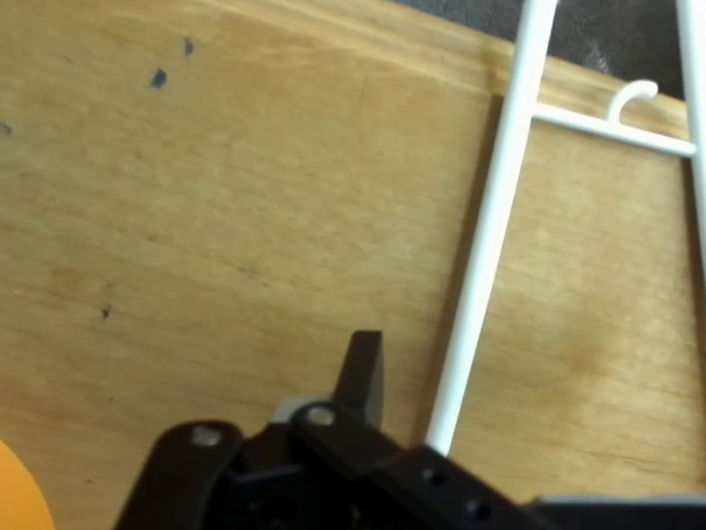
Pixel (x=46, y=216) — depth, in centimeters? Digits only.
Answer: 18.9
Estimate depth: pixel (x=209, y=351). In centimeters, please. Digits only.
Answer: 19.8
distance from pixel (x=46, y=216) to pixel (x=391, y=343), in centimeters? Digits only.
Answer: 10.2
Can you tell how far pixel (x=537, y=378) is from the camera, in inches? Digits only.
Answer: 7.7
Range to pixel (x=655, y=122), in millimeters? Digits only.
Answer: 174
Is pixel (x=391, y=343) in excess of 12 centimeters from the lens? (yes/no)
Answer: Yes
